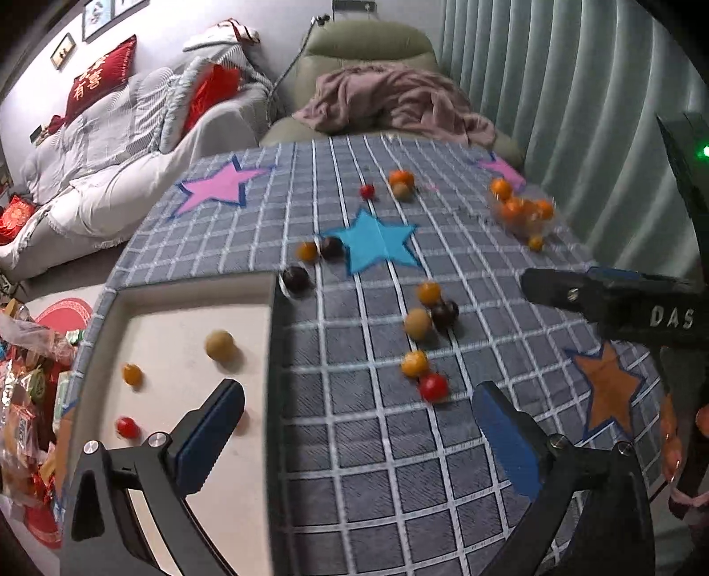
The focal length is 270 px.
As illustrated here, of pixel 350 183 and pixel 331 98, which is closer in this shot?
pixel 350 183

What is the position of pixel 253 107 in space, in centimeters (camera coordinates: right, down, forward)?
(-38.4, -69.3, 83.2)

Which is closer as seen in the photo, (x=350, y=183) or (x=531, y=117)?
(x=350, y=183)

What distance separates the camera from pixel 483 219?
1.210 ft

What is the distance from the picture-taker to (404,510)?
14.2cm

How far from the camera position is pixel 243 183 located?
44.1cm

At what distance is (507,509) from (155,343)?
0.352 meters

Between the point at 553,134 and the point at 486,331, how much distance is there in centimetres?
90.7

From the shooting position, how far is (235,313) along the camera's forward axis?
25.1cm

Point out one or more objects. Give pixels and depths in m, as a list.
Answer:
- tray [271,355]: 0.197 m
- small orange fruit [414,362]: 0.204 m
- tan fruit [416,323]: 0.225 m
- checked tablecloth [354,488]: 0.155 m

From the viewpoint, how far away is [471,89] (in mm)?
1050

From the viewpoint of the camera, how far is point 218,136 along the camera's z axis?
0.753 m

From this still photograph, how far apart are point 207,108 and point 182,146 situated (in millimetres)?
206

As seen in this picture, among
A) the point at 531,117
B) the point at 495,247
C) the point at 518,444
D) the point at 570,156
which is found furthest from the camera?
the point at 531,117

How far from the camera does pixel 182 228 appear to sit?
0.356 m

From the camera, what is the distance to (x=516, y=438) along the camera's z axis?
65 mm

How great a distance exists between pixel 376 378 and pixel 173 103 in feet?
4.156

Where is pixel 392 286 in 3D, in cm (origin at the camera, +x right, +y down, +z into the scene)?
(3.9, -0.1, 27.8)
